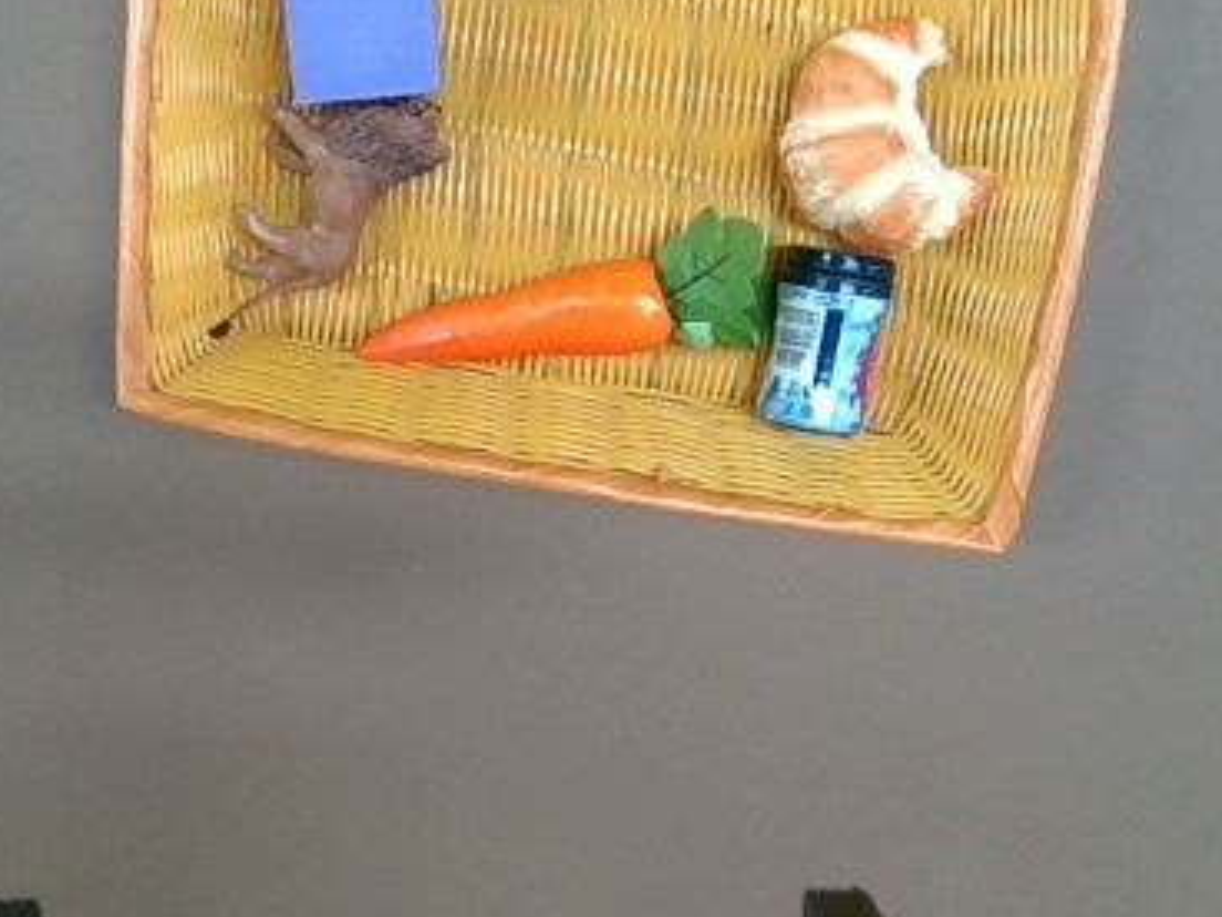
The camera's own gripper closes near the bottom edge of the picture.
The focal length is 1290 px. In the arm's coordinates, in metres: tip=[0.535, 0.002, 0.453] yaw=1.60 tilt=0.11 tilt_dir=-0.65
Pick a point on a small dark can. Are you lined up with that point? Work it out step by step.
Small dark can: at (828, 290)
Spot straight below the gripper: (545, 387)
Gap right in the image ≈ 0.122 m
Gap up in the image ≈ 0.045 m
Image right, in the arm's axes = (cos(yaw), sin(yaw)) = (cos(1.60), sin(1.60)) = (-0.029, 1.000)
Image up, in the arm's axes = (-sin(yaw), cos(yaw)) = (-1.000, -0.029)
Move = gap right · image right + gap up · image up = 0.122 · (-0.029, 1.000) + 0.045 · (-1.000, -0.029) = (-0.049, 0.121) m
New position = tip + move = (0.535, 0.002) + (-0.049, 0.121) = (0.486, 0.123) m
Length of the move = √((-0.049)² + 0.121²) = 0.131 m
Lined up (within 0.02 m)? 0.131 ≥ 0.02, so no
